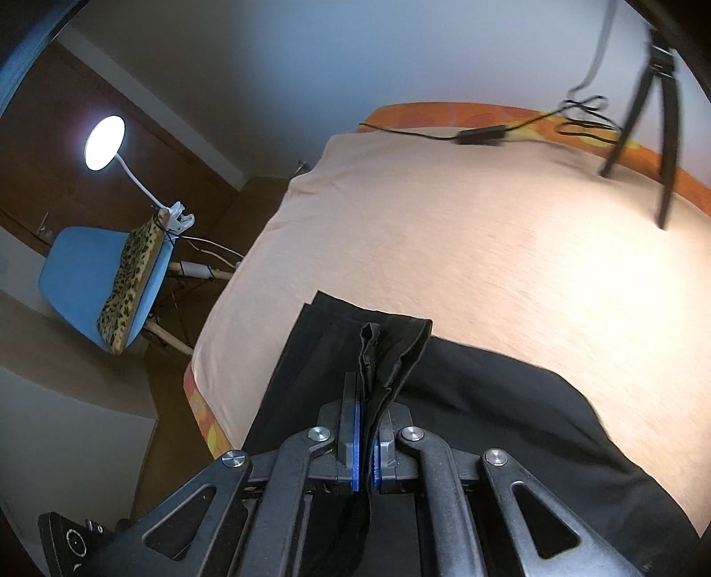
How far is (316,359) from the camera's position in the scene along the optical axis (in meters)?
0.224

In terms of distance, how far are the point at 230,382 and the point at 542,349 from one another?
345 mm

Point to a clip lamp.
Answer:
(104, 142)

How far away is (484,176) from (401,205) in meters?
0.099

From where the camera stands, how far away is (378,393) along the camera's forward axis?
94mm

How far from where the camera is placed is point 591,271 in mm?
166

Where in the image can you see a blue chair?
[84, 270]

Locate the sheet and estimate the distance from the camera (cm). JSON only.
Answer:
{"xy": [444, 231], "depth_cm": 25.2}

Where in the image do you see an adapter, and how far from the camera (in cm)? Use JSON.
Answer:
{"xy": [481, 132], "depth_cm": 25.1}

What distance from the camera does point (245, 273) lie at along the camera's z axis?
14.90 inches

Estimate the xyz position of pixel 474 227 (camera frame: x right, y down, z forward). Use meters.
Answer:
(0.112, -0.070, 0.236)

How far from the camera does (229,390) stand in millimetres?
315

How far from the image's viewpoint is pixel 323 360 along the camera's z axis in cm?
22.0

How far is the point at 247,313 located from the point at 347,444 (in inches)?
12.12

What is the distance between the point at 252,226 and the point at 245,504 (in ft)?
3.984

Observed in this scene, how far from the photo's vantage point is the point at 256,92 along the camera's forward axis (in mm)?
502

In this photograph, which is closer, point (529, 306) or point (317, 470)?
point (317, 470)

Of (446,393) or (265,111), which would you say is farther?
(265,111)

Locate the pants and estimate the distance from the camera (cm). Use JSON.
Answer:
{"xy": [510, 408], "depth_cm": 15.0}

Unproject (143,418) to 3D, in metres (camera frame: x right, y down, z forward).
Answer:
(-1.031, 0.567, 0.948)

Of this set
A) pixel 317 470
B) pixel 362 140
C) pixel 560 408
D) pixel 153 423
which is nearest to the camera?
pixel 317 470

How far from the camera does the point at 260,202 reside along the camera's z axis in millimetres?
1166
